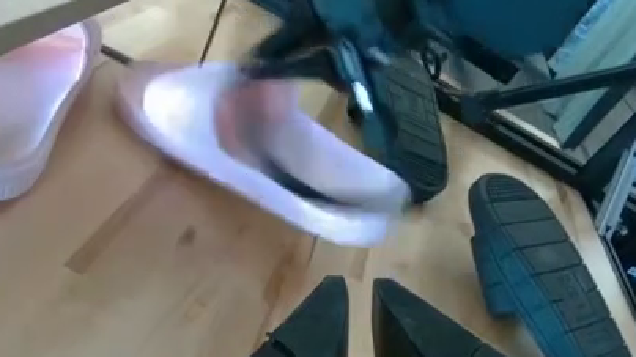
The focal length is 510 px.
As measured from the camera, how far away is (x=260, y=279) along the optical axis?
1.110ft

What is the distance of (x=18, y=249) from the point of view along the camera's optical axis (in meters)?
0.273

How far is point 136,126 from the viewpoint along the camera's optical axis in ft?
1.259

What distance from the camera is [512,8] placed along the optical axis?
0.263 metres

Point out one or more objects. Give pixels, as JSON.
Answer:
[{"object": "pink slide", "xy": [265, 158]}]

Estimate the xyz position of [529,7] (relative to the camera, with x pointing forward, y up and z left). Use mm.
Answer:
(259, 85, -106)

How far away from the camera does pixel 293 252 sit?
0.375m

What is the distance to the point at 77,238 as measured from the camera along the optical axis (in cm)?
29.7

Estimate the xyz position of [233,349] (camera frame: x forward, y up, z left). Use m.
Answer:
(0.286, -0.099, 0.048)

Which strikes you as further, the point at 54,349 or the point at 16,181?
the point at 16,181

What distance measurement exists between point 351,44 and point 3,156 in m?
0.229

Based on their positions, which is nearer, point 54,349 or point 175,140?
point 54,349

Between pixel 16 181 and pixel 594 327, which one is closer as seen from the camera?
pixel 16 181

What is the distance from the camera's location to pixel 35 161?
30.2cm

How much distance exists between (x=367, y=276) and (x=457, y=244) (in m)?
0.137

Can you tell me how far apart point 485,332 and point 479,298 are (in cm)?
3.8

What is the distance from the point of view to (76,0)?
20.8 cm

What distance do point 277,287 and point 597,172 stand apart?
1.969 feet
